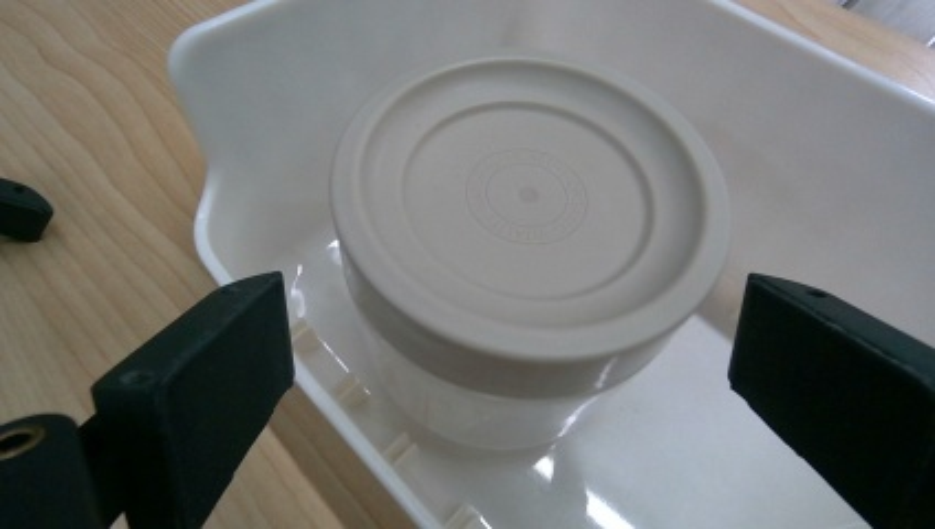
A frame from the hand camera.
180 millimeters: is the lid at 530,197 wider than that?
No

